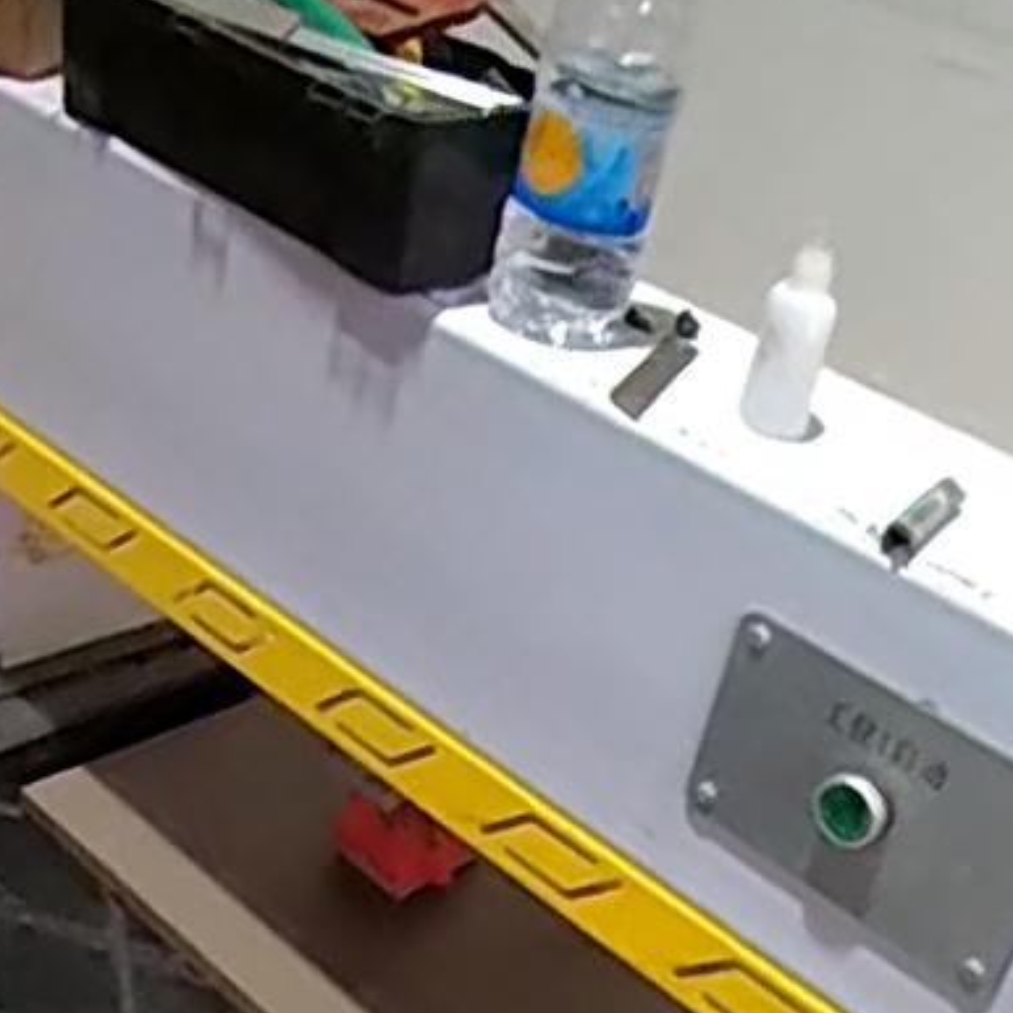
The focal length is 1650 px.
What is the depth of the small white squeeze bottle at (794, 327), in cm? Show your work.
Edge pixels: (820, 238), (769, 440)
Physical size ≈ 8.7 cm
Apparent size = √((820 − 769)² + (440 − 238)²) = 208 px
Distance from the camera = focal length × physical size / apparent size = 1650 × 8.7 / 208 = 69.0 cm
